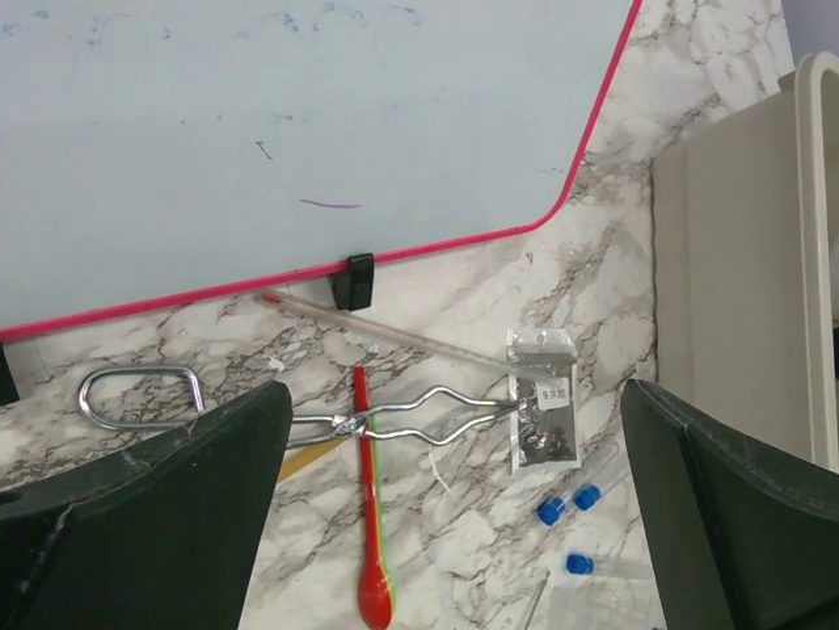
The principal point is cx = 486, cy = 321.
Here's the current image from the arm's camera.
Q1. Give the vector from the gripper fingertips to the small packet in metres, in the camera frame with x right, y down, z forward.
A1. (0.045, 0.000, 0.243)

